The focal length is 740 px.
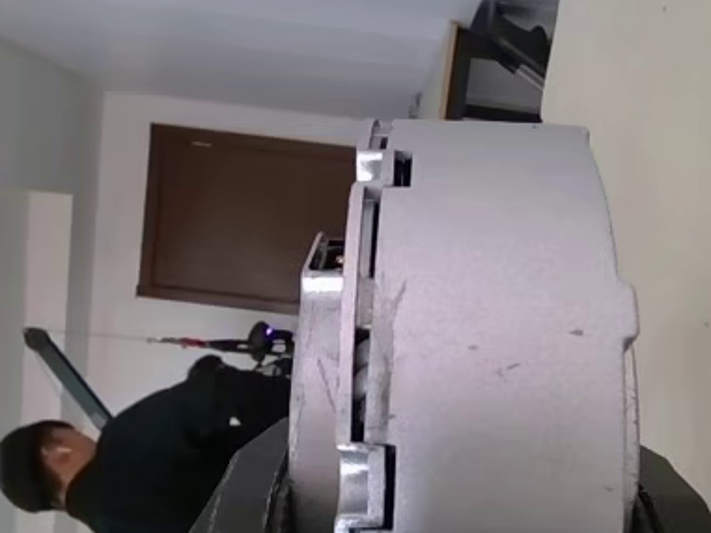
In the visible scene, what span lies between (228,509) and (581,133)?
6.1 cm

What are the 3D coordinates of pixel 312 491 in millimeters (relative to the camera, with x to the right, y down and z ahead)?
(-4, 24, 75)

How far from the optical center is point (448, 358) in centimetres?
7.2

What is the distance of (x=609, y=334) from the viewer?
0.072 metres

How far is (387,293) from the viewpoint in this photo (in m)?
0.075

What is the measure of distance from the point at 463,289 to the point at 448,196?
1.3 cm

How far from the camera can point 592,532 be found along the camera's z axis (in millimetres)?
67

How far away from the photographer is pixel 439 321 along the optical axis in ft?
0.242

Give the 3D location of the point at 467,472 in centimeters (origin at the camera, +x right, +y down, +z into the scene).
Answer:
(1.1, 2.0, 6.9)

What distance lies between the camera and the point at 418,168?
0.289 feet

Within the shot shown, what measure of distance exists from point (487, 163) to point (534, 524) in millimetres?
42

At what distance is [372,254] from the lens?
0.080 meters

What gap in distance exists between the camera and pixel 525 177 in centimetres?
8.6

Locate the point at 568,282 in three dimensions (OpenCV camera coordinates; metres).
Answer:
(0.022, 0.002, 0.075)

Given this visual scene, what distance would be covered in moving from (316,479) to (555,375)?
27mm

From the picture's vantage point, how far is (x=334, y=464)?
0.075 m

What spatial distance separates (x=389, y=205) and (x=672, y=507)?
4.3 cm
